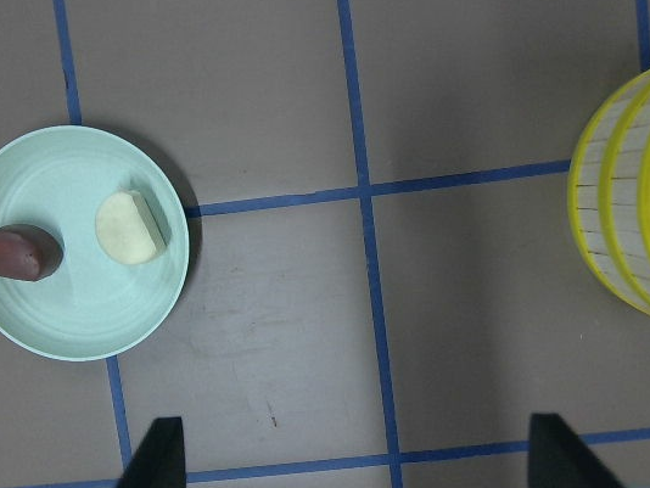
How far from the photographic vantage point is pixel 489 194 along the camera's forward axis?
1.569ft

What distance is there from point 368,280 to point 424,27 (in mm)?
218

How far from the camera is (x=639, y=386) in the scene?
494 millimetres

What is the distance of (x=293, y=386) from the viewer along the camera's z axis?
0.503 metres

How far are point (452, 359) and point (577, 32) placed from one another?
293mm

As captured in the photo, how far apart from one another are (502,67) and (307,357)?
297 mm

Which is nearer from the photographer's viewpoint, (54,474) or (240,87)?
(240,87)

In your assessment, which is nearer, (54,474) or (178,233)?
(178,233)

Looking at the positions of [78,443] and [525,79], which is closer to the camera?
[525,79]

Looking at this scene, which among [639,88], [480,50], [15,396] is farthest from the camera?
[15,396]

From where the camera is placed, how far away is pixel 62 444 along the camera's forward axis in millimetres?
515

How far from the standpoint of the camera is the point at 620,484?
0.117 meters

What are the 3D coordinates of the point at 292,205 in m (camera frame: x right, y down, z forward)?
(-0.028, -0.034, 0.484)

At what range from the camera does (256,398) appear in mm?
505

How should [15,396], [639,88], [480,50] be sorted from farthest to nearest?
[15,396] > [480,50] > [639,88]

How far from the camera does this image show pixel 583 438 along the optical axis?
50.1cm

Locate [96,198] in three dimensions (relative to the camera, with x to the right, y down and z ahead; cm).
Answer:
(-19.9, -3.9, 48.5)

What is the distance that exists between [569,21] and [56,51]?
17.04 inches

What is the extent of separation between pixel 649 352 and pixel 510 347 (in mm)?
117

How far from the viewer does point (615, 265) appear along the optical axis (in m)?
0.415

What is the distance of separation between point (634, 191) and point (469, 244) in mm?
144

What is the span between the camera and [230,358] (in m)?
0.502

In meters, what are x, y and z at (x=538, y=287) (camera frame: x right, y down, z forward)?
(0.182, 0.037, 0.486)
